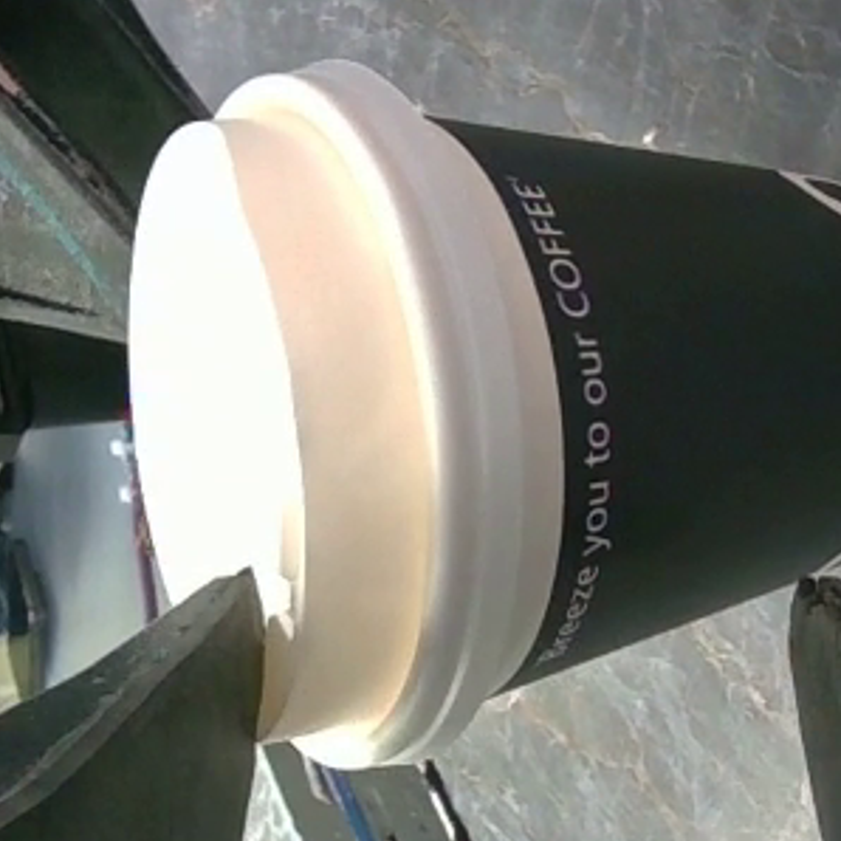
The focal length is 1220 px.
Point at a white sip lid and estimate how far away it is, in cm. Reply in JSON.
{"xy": [340, 354], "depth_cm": 12.2}
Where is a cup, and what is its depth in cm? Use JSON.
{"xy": [565, 382], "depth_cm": 13.3}
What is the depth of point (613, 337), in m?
0.139
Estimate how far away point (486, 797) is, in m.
0.357
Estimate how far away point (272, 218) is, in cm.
12.7
